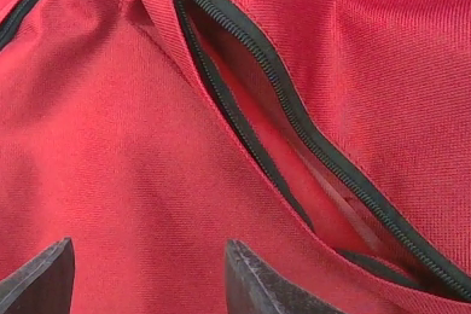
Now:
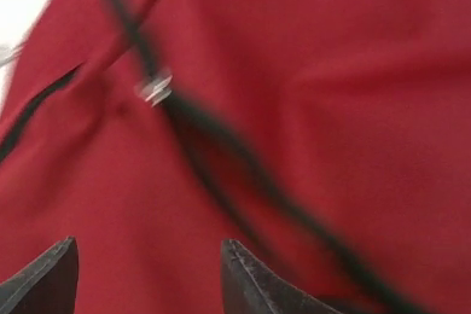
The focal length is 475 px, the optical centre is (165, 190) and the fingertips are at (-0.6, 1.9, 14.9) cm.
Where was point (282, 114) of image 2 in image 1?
[324, 34]
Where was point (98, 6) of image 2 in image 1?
out of view
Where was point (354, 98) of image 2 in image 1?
[417, 17]
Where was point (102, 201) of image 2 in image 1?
[98, 117]
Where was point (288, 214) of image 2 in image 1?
[314, 151]
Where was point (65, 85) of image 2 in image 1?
out of view
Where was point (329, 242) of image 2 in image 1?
[359, 193]
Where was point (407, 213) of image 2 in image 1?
[461, 157]
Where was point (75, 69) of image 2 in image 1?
out of view
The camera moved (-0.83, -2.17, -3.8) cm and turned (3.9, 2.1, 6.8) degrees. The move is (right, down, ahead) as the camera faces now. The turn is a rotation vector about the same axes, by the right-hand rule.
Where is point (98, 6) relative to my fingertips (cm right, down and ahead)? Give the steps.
Same point in image 1: out of view, so can't triangulate
Depth by eye ≈ 27.4 cm
Right of the camera = (x − centre x) × depth ÷ focal length = (98 − 165) × 27.4 ÷ 475 = -3.9 cm
Down from the camera = (y − centre y) × depth ÷ focal length = (6 − 190) × 27.4 ÷ 475 = -10.6 cm
Offset = (right, down, depth) − fingertips = (-3.9, -10.6, 27.4) − (-0.6, 1.9, 14.9) = (-3.3, -12.5, 12.5) cm
Is that point where the fingertips would close? no
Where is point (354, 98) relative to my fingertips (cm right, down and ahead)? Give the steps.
Same point in image 1: (417, 17)
Lens distortion: small
With the camera's turn undone = (417, 17) rotated by (-3.9, -2.1, -6.8) degrees = (370, 29)
Shift in y = 29 − 98 = -69 px
Pixels from centre = 29 − 190 = -161 px
Depth = (focal length × move down − pixels from centre × move ahead) ÷ shift = (475 × (-2.17) − (-161) × (-3.8)) ÷ (-69) = (-1030.75 − 611.8) ÷ (-69) = -1642.55 ÷ (-69) = 23.8 cm
Right of the camera = (x − centre x) × depth ÷ focal length = (354 − 165) × 23.8 ÷ 475 = 9.5 cm
Down from the camera = (y − centre y) × depth ÷ focal length = (98 − 190) × 23.8 ÷ 475 = -4.6 cm
Offset = (right, down, depth) − fingertips = (9.5, -4.6, 23.8) − (-0.6, 1.9, 14.9) = (10.1, -6.5, 8.9) cm
Is that point where the fingertips would close? no
